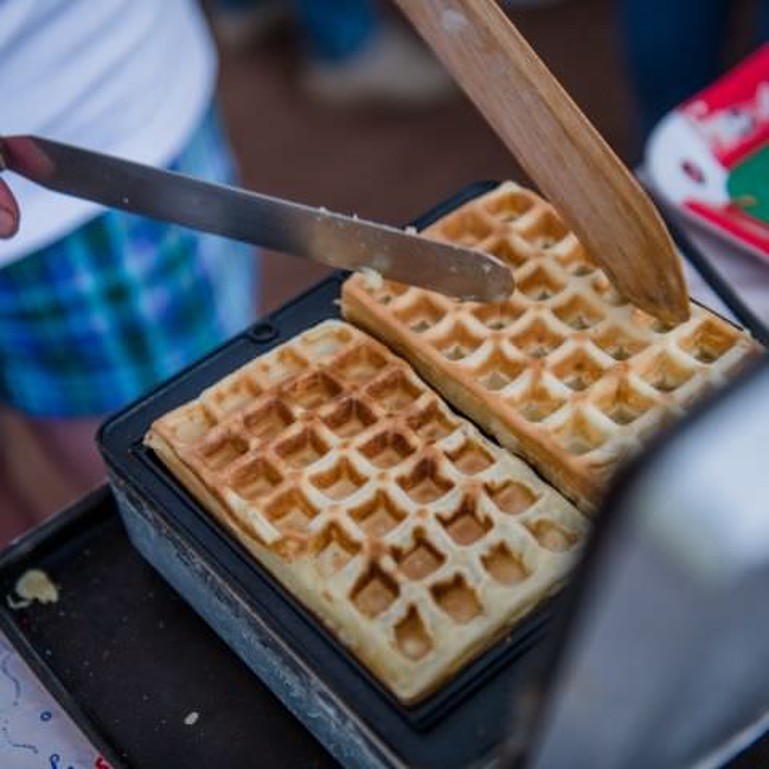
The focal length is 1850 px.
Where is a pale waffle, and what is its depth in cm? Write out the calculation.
Location: (374, 503)
Edge pixels: (210, 388), (531, 609)
Size in pixels = sqrt((531 - 210)^2 + (609 - 388)^2) = 390 px
Actual size ≈ 15.5 cm
Depth = focal length * actual size / size in pixels = 1850 * 15.5 / 390 = 73.5 cm
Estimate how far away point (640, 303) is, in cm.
78.8
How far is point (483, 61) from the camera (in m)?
0.75
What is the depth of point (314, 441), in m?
0.77
